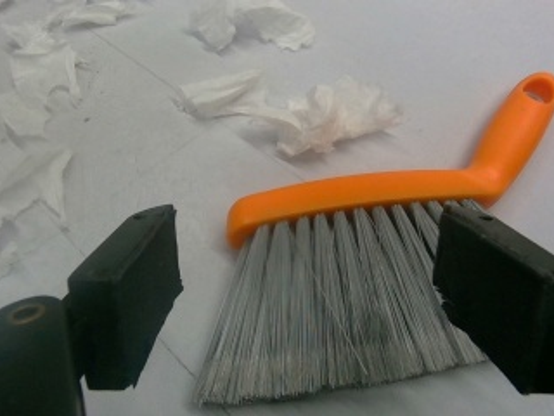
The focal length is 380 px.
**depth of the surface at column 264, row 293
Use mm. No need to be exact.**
133 mm

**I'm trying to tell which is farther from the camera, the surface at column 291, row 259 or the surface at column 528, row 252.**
the surface at column 291, row 259

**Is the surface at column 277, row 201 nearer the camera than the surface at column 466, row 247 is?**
no

